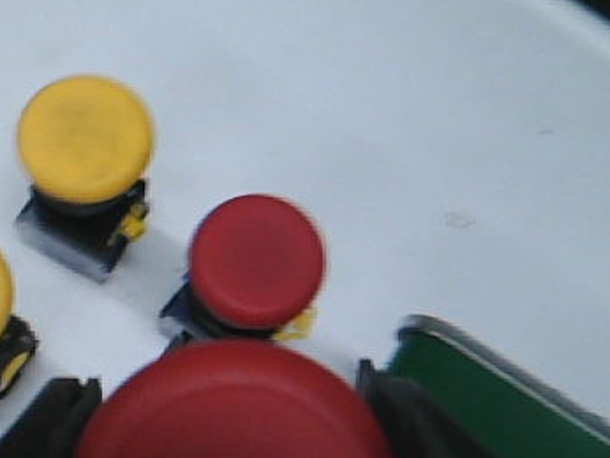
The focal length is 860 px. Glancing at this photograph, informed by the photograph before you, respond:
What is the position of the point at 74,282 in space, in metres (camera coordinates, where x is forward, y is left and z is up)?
(0.298, 0.081, -0.019)

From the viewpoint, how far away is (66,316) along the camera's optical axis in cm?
29.3

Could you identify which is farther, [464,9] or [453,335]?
[464,9]

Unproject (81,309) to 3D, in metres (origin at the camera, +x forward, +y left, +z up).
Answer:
(0.295, 0.077, -0.028)

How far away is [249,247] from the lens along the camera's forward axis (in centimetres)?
23.4

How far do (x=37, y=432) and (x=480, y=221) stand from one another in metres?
0.259

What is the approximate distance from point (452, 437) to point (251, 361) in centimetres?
2.5

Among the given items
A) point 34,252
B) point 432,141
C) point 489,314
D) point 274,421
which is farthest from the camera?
point 432,141

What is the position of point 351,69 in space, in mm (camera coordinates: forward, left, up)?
(352, -19, 64)

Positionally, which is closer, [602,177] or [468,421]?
[468,421]

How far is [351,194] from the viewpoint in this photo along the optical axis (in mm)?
332

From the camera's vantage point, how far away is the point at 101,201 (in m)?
0.245

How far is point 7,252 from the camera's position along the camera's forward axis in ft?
0.972

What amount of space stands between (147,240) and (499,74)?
0.532 ft

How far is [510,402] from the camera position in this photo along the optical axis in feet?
0.785

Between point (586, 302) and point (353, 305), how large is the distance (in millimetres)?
89

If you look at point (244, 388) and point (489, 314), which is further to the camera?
point (489, 314)

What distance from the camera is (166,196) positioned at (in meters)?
0.316

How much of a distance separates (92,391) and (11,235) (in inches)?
7.74

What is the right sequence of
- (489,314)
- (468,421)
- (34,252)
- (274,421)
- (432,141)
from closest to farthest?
(274,421), (468,421), (34,252), (489,314), (432,141)

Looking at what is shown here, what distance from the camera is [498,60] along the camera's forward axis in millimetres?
368

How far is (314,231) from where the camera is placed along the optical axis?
0.240 m
